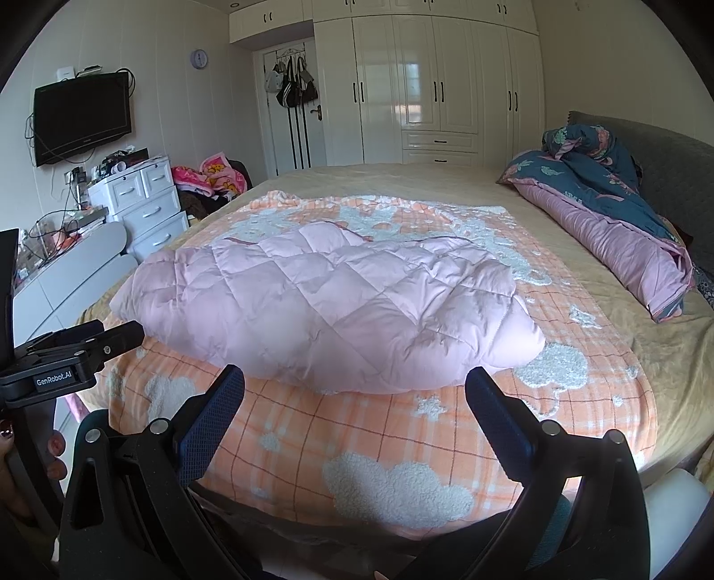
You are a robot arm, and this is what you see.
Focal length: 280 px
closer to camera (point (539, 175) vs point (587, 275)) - point (587, 275)
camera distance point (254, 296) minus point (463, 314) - 43 millimetres
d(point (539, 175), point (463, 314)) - 1049 millimetres
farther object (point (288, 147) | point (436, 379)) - point (288, 147)
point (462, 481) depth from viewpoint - 202 millimetres
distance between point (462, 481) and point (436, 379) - 110 millimetres
